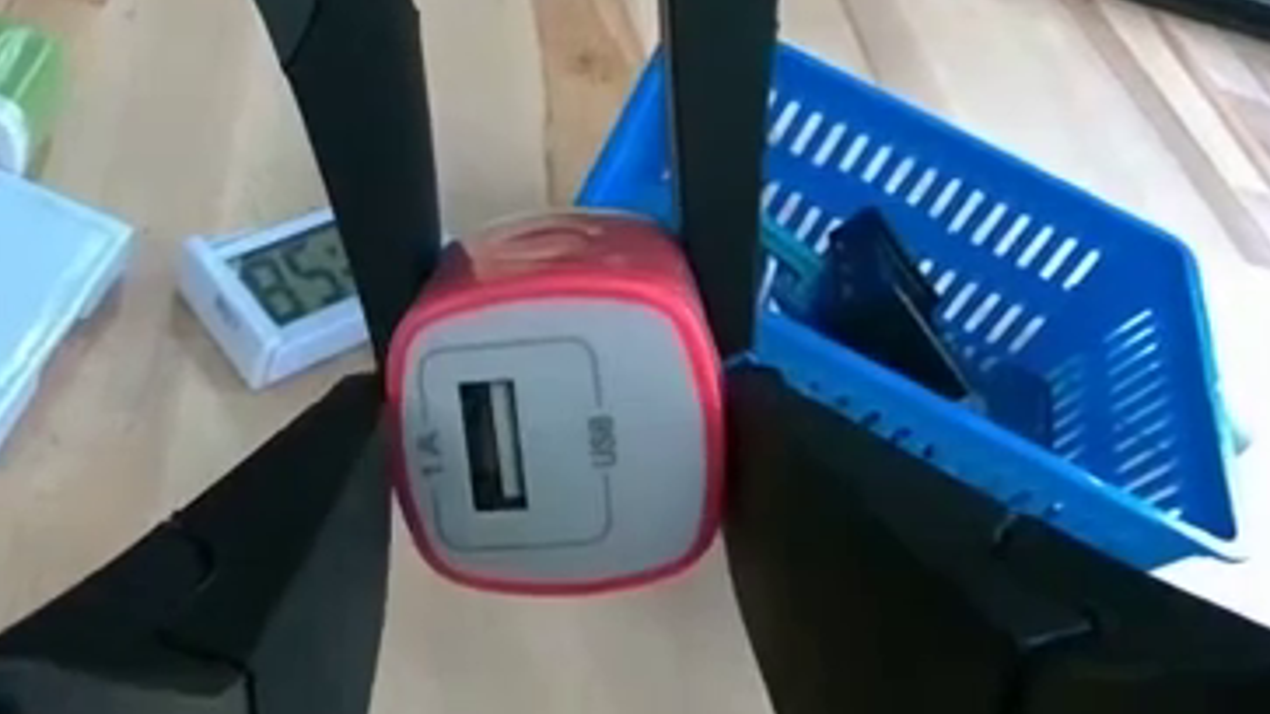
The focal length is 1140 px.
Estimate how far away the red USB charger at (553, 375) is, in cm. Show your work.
Real span ≈ 3.6 cm
Edge pixels: (542, 213), (569, 594)
Span in pixels = √((569 − 542)² + (594 − 213)²) = 382 px
Depth = focal length × real span ÷ span in pixels = 1140 × 3.6 ÷ 382 = 10.7 cm
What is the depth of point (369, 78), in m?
0.120
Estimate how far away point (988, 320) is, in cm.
32.6
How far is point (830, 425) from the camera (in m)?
0.090
